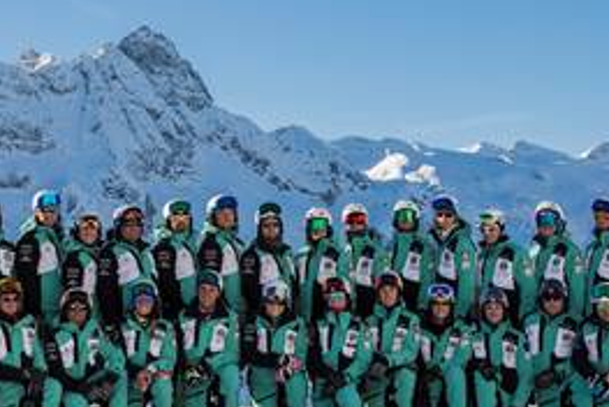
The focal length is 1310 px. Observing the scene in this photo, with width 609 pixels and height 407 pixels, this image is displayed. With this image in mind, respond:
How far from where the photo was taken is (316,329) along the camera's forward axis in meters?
14.1

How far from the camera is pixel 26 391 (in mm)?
12631

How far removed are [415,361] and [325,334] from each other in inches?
39.1

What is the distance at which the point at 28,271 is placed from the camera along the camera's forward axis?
14.2m

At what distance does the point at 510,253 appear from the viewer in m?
14.7

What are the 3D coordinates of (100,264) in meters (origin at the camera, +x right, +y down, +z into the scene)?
(-2.24, 0.67, 14.50)

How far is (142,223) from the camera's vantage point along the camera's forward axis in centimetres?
1471

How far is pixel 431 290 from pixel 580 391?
187 cm

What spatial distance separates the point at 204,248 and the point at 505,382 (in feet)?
11.9

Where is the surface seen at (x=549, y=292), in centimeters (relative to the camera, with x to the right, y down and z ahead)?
(257, 93, 1375)

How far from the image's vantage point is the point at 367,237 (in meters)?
15.1

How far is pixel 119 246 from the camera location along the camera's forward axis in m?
14.5

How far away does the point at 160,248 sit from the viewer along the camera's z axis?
1484 cm

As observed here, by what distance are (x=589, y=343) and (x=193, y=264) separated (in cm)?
441

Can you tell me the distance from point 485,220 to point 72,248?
15.1 ft

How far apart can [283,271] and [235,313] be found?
3.02ft

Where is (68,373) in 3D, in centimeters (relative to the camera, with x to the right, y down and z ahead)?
(-230, 166, 1290)

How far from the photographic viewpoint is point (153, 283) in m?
14.5
